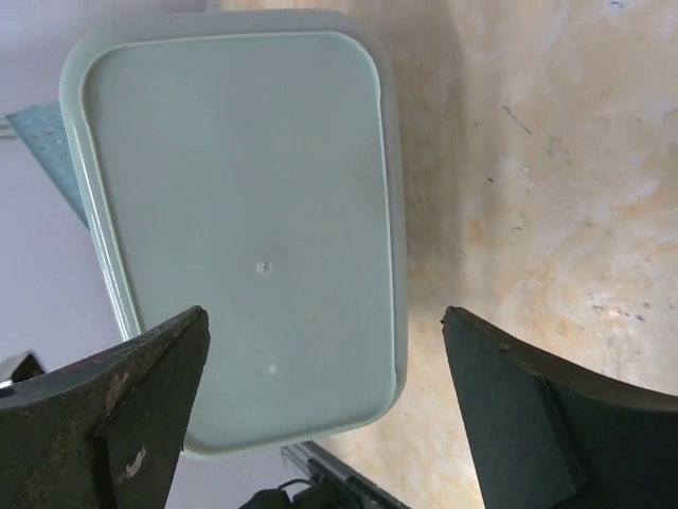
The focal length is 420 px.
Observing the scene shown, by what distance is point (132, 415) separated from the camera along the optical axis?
9.1cm

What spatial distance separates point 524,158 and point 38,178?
903 mm

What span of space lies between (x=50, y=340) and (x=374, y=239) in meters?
0.806

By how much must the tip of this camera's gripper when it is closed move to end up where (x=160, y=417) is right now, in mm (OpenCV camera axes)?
(-42, 21, -43)

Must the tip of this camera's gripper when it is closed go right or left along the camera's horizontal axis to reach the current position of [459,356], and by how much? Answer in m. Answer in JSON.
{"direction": "right", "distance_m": 0.042}

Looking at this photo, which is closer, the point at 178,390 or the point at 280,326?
the point at 178,390

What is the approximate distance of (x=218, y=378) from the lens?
8.87 inches

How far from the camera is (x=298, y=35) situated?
185mm

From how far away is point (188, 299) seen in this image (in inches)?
8.24

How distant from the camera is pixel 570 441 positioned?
0.238 feet

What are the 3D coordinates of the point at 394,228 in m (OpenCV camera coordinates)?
(0.030, -0.016, 0.224)

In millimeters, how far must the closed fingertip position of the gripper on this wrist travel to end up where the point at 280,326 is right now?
83

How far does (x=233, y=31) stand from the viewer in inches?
7.09

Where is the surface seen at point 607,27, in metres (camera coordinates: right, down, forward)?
(0.118, -0.101, 0.180)

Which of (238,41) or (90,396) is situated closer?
(90,396)

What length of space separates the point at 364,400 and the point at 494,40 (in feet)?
0.727

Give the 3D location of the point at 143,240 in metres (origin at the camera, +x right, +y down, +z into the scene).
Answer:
(-0.093, -0.008, 0.197)

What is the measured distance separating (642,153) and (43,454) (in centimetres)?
22.7

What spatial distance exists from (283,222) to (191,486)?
2.809ft

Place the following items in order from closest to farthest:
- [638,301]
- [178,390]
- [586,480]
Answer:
[586,480] → [178,390] → [638,301]

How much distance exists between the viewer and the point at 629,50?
0.175 meters

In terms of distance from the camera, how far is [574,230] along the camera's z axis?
0.708ft

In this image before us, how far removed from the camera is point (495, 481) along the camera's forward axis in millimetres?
104

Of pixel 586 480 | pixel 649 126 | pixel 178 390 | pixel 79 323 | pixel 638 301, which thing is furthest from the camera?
pixel 79 323

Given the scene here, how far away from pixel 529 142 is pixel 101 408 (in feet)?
0.756

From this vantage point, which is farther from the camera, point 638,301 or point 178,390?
point 638,301

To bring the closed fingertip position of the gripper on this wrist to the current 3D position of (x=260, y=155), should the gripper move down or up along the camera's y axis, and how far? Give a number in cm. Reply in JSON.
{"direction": "up", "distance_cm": 6.9}
